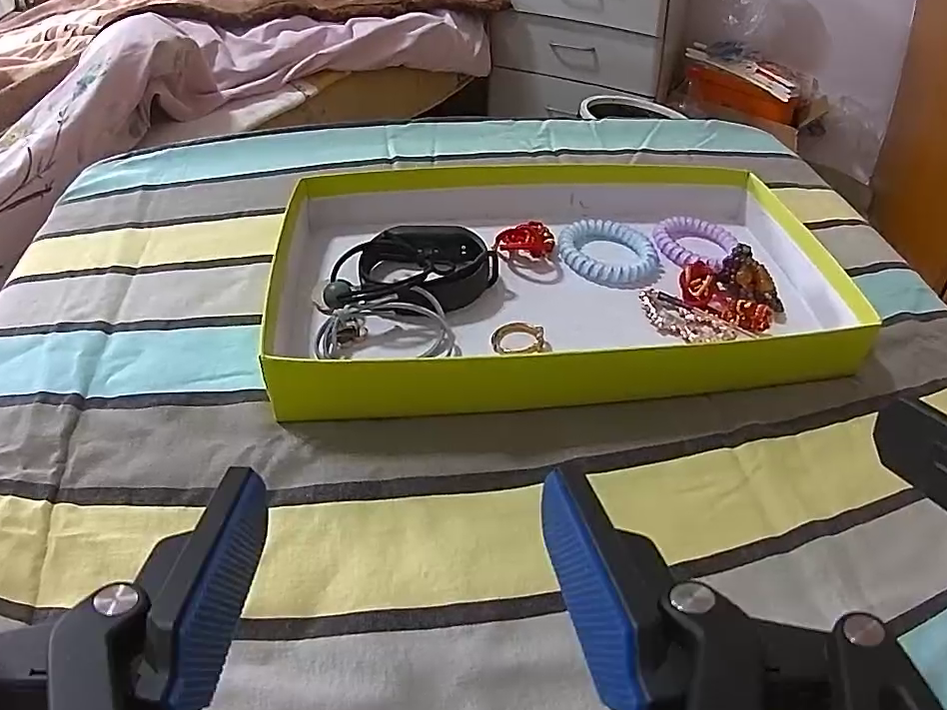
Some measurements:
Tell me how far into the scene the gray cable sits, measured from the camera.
~10.7 inches
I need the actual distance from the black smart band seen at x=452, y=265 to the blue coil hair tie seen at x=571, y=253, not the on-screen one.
~2.5 inches
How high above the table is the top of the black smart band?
~0.9 inches
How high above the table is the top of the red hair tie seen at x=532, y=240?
~0.8 inches
